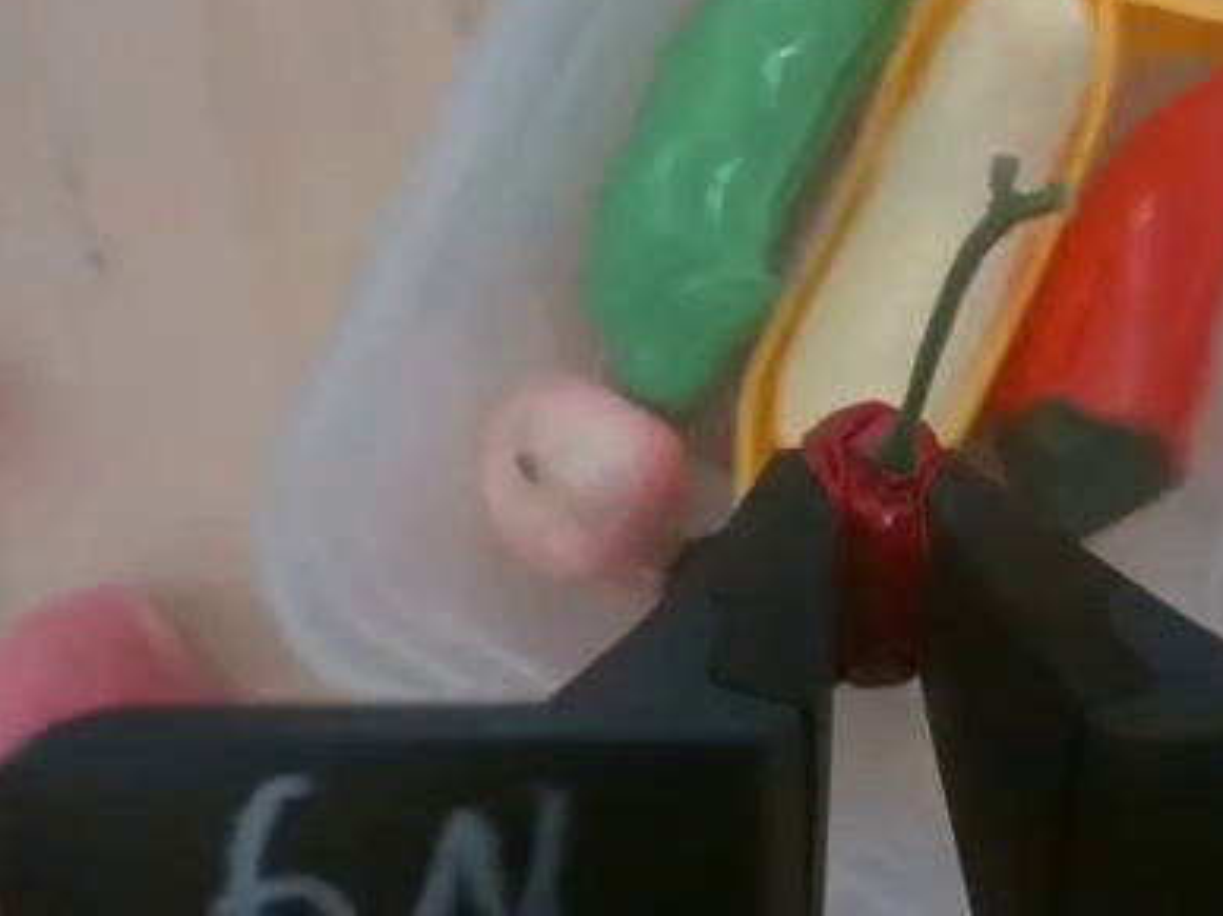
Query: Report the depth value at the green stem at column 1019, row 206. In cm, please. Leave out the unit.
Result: 14
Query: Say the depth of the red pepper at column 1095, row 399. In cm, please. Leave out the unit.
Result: 15
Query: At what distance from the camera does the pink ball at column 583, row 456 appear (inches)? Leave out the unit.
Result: 6
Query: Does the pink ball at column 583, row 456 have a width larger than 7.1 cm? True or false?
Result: False
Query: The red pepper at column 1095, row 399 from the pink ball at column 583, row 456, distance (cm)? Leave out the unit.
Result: 8
